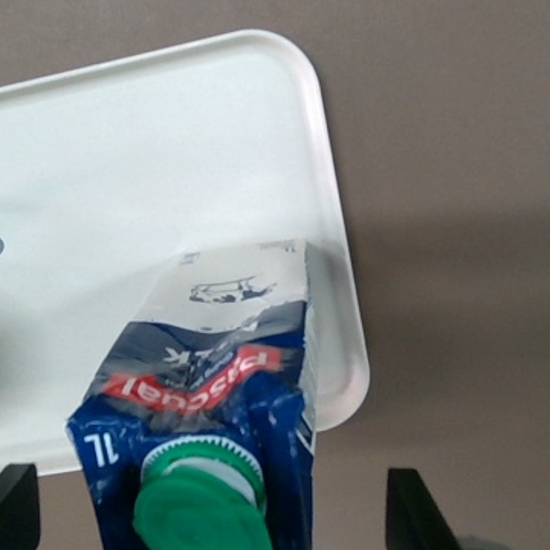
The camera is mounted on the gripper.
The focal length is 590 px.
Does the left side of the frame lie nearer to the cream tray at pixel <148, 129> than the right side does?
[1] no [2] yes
2
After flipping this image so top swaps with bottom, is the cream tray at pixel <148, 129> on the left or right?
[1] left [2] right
1
